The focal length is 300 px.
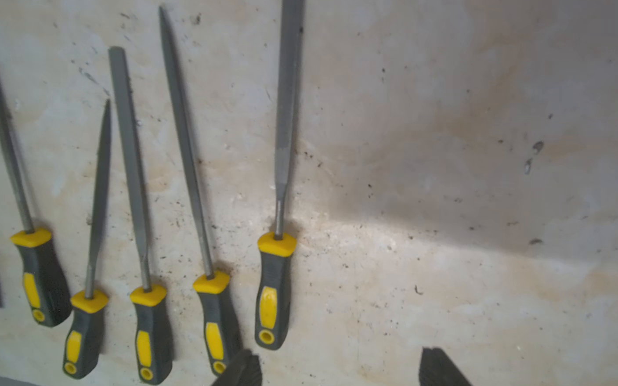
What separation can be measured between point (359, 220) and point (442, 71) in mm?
64

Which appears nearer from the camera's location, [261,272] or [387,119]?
[387,119]

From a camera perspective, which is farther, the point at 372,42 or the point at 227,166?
the point at 227,166

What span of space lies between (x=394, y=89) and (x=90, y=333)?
0.217 metres

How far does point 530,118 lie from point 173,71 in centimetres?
13.8

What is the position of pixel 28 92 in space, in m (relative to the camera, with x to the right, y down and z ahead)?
(-0.134, -0.046, 0.159)

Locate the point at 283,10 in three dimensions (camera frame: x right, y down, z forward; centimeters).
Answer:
(-0.9, -6.1, 10.5)

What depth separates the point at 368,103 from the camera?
0.357 feet

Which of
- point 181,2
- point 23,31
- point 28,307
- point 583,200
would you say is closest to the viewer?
point 583,200

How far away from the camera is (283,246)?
13.4 centimetres

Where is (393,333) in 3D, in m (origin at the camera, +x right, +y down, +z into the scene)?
(0.042, 0.064, 0.144)

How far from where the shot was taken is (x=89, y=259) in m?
0.182

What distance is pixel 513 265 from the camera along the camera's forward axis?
11.3cm

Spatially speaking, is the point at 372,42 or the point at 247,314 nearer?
the point at 372,42

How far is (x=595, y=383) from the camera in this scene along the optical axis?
121 millimetres

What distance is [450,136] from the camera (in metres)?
0.103

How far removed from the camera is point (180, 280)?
0.175m

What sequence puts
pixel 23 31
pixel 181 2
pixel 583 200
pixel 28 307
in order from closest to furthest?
pixel 583 200
pixel 181 2
pixel 23 31
pixel 28 307

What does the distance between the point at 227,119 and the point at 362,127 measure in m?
0.058

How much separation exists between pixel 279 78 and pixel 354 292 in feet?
0.315

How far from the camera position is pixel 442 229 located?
117 mm

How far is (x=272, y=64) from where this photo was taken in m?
0.115

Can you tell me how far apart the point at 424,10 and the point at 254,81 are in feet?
0.221
